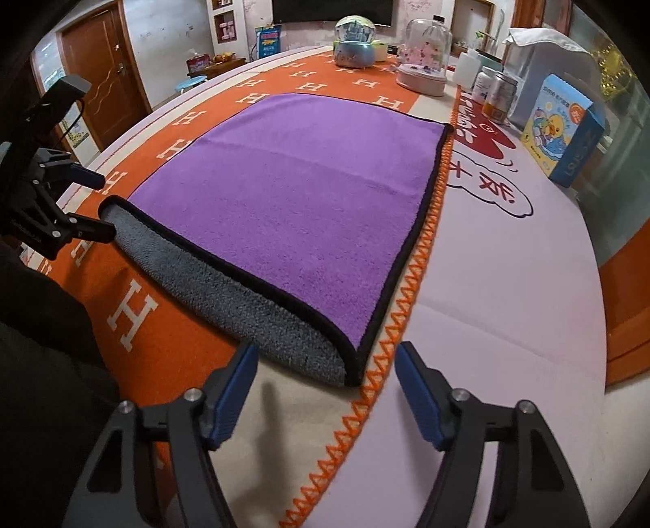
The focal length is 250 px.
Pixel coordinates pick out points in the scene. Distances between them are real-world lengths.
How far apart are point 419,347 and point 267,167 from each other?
202 mm

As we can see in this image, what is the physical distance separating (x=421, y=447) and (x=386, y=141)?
283 millimetres

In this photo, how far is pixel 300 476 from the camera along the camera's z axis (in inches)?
4.16

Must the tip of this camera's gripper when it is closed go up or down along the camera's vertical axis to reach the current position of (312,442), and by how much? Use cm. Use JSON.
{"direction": "down", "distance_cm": 5.4}

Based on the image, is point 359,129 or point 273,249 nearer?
point 273,249

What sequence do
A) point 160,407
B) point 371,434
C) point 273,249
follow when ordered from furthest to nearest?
point 273,249 > point 371,434 > point 160,407

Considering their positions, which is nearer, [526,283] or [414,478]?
[414,478]

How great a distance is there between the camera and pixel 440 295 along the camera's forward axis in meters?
0.161

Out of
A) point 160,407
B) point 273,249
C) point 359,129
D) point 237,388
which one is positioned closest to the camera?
point 160,407

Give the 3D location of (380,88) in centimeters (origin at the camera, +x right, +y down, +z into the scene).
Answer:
(10.3, -36.1, 36.1)

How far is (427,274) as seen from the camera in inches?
6.65

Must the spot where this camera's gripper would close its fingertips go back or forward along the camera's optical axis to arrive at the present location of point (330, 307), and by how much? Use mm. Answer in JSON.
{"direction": "forward", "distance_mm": 21}

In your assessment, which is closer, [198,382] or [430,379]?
[430,379]

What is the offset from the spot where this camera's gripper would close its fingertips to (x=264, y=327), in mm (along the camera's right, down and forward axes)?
(-34, -11, 1)

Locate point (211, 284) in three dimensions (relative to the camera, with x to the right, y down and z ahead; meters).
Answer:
(-0.070, 0.003, 0.140)

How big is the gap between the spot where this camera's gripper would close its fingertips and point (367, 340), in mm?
26

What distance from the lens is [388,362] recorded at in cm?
13.9

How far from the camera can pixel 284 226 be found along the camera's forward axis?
0.181m

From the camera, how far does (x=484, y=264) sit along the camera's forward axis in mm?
174

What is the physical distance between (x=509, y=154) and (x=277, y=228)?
37.1 cm

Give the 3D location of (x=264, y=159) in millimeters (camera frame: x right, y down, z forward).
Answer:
(-62, -121, 225)

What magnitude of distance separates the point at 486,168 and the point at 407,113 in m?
0.148

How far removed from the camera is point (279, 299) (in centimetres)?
12.8

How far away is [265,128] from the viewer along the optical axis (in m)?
0.258

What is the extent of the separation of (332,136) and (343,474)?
0.301 metres

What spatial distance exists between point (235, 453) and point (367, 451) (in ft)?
0.248

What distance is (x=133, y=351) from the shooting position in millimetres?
136
